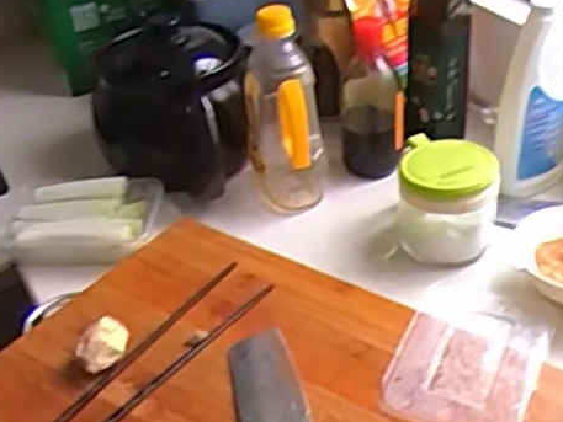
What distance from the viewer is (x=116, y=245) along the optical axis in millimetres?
843

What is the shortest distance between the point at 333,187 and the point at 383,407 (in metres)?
0.357

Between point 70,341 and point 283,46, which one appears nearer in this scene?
point 70,341

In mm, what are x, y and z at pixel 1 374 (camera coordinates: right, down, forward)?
(-242, 142, 721)

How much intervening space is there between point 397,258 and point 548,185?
213 mm

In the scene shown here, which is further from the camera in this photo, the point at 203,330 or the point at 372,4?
the point at 372,4

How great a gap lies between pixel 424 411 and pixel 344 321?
0.399 ft

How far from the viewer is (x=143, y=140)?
0.973 meters

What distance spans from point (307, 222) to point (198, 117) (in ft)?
0.547

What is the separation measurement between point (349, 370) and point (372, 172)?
0.323m

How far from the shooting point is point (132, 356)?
2.345 feet

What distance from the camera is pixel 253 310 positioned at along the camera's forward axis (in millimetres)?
750

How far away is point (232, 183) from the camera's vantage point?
38.45 inches

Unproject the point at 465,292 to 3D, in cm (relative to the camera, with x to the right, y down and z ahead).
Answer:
(17.0, 7.5, 75.0)

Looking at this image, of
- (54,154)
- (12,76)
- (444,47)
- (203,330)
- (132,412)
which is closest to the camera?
(132,412)

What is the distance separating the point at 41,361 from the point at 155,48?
1.262 feet

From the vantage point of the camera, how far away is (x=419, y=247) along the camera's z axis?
82.3 centimetres

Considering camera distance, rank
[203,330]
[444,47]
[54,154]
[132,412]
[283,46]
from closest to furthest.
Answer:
1. [132,412]
2. [203,330]
3. [283,46]
4. [444,47]
5. [54,154]

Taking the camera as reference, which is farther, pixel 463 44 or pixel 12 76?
pixel 12 76

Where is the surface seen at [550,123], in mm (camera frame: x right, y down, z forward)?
(280, -91, 840)

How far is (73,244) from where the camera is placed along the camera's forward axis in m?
0.855

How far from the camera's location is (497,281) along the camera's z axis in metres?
0.788

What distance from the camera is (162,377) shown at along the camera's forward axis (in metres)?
0.689
